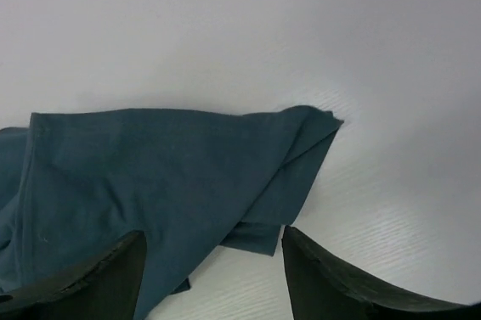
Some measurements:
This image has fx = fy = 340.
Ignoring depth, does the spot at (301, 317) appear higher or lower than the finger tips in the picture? Lower.
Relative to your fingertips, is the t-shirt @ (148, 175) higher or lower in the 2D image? Higher.
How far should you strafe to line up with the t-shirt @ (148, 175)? Left: 6.3 centimeters.
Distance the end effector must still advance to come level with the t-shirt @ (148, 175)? 12.5 centimeters.
